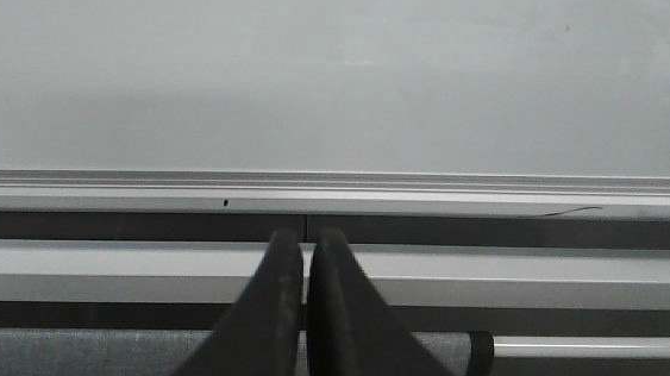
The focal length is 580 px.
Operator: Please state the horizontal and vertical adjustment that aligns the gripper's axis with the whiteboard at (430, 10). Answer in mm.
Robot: right 43, then up 33
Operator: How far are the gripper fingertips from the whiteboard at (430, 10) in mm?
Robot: 111
